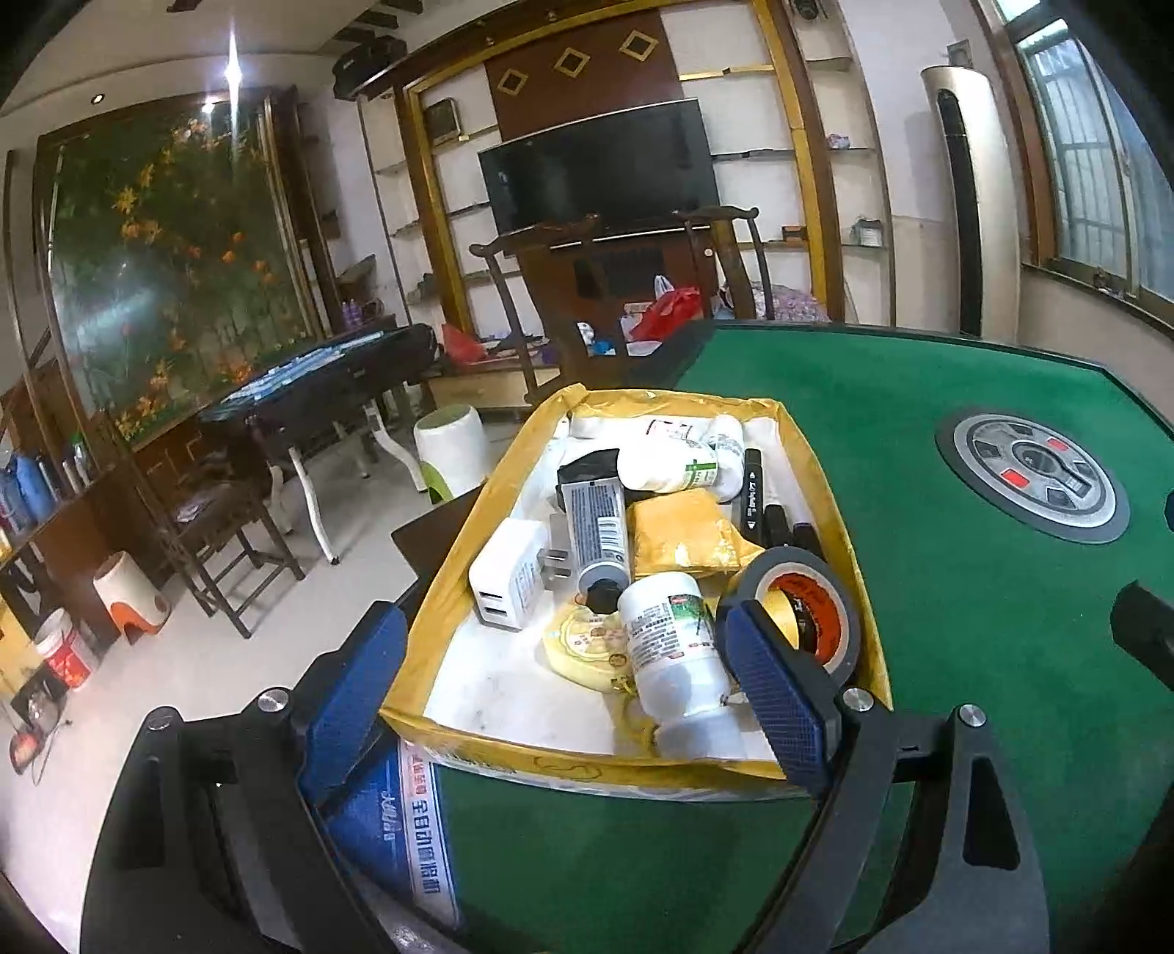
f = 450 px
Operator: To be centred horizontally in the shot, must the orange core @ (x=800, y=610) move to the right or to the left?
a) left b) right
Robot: a
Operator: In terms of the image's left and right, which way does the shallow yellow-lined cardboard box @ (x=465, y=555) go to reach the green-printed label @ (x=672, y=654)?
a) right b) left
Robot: a
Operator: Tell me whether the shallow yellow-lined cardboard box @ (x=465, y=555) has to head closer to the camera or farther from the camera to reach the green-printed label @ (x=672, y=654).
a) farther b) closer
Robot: b
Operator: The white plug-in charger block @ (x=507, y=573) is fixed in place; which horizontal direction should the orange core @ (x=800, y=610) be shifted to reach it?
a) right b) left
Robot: b
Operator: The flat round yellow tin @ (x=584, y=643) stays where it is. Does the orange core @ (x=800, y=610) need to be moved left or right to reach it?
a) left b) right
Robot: a
